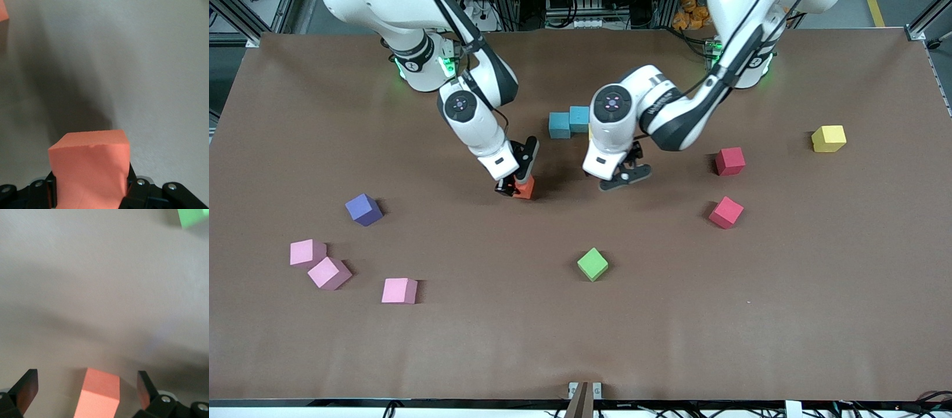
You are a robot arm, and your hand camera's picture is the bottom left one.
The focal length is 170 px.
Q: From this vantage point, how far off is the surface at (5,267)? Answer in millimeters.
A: Maybe 274mm.
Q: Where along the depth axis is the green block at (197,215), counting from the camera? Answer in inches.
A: 8.0in from the camera.
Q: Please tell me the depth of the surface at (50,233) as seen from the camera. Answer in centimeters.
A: The surface at (50,233) sits about 25.7cm away.
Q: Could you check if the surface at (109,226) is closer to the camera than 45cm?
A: Yes.
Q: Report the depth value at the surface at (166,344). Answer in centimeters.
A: Maybe 28.4cm.
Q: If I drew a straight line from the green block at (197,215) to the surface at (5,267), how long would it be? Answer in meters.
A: Somewhere around 0.286m.
